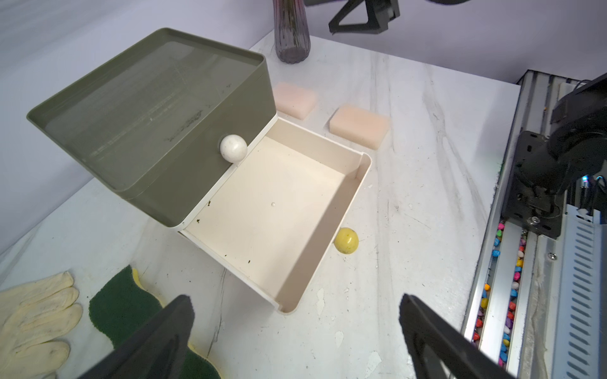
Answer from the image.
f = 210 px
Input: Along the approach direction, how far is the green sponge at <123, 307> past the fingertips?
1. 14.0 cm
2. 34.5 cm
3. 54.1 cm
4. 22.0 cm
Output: 1
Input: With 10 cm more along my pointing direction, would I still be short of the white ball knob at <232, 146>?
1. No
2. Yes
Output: 2
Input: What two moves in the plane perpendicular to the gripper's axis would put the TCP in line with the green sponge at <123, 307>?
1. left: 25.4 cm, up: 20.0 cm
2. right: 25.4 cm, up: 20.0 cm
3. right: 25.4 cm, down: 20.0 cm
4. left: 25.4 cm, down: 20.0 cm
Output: 4
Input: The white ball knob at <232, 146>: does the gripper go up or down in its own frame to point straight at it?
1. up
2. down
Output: 1
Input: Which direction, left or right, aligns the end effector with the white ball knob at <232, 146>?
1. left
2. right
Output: 1
